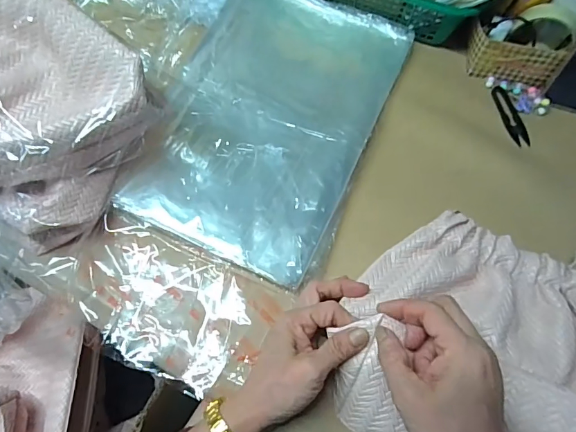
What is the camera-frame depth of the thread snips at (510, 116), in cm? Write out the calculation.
Opposite edges: (497, 85), (527, 146)
Physical size across the line of sight ≈ 9.3 cm
Apparent size = √((527 - 497)² + (146 - 85)²) = 68 px
Focal length ≈ 390 px
Distance = focal length · physical size / apparent size = 390 · 9.3 / 68 = 53.3 cm
